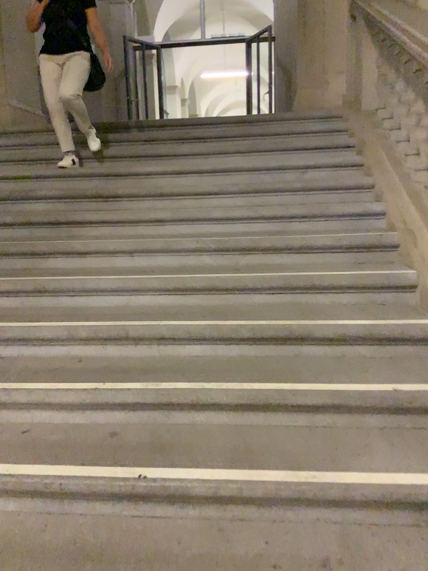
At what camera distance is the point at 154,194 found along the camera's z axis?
3260 mm

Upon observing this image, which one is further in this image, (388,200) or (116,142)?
(116,142)

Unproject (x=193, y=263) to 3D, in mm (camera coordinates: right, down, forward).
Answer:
(-101, -85, 2506)

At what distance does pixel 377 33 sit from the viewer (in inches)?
121

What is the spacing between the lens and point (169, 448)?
1637 millimetres

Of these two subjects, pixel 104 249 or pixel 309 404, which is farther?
pixel 104 249

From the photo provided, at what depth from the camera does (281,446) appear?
1.60 meters

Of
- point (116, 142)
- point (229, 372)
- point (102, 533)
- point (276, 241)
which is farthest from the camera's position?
point (116, 142)

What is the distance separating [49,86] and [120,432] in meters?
2.75

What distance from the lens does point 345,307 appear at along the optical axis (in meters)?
2.13

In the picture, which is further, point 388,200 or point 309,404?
point 388,200

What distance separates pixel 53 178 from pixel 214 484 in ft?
8.87

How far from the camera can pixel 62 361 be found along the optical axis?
6.72 feet

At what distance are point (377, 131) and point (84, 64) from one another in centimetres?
215

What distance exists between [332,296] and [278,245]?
0.51m

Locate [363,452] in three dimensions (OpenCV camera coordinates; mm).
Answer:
(496, 572, 1565)

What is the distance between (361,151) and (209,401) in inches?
97.7

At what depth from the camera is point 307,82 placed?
4.35m

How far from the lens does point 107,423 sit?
5.85 ft

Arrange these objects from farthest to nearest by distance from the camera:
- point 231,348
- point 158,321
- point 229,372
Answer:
point 158,321 → point 231,348 → point 229,372

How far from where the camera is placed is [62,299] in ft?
7.78

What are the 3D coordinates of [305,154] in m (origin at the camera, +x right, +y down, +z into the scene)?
(0.72, -0.97, 3.68)

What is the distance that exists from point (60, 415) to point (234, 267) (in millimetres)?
1099
